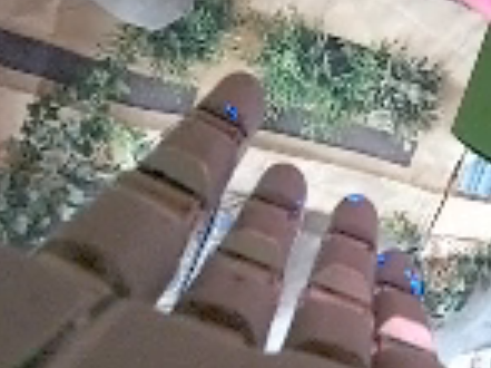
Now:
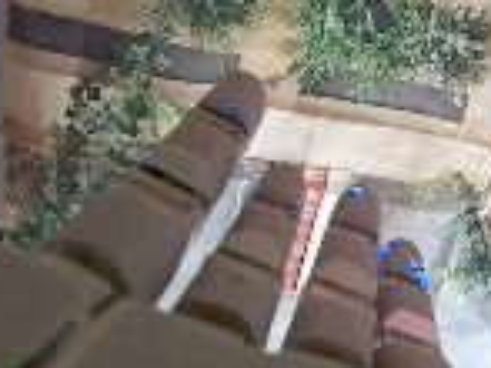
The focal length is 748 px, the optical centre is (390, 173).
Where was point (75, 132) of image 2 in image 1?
[29, 147]
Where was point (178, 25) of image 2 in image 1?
[140, 54]
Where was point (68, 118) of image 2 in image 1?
[24, 134]
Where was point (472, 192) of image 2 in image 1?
[414, 233]
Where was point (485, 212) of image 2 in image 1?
[426, 253]
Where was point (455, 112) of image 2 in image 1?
[404, 156]
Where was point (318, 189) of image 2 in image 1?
hidden
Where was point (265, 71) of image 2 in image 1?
hidden
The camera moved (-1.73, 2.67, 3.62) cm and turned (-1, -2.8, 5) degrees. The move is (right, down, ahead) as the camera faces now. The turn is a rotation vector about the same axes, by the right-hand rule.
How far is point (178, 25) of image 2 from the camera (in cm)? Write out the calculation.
In image 1: (140, 54)
Lens distortion: small, but non-square pixels can throw off triangulation
Estimated depth ≈ 66.2 cm
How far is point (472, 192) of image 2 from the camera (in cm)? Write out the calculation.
In image 1: (414, 233)
Lens distortion: small, but non-square pixels can throw off triangulation
Estimated depth ≈ 91.3 cm
